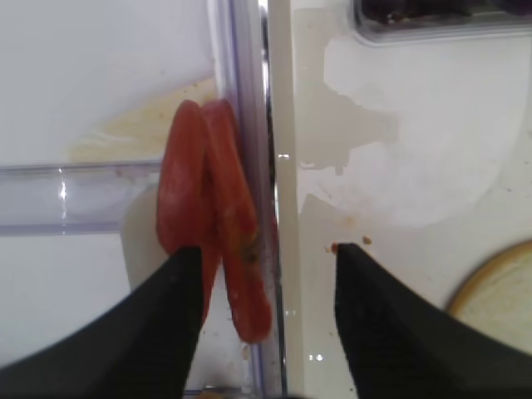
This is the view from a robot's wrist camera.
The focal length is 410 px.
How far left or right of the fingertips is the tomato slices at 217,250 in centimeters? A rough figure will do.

left 2

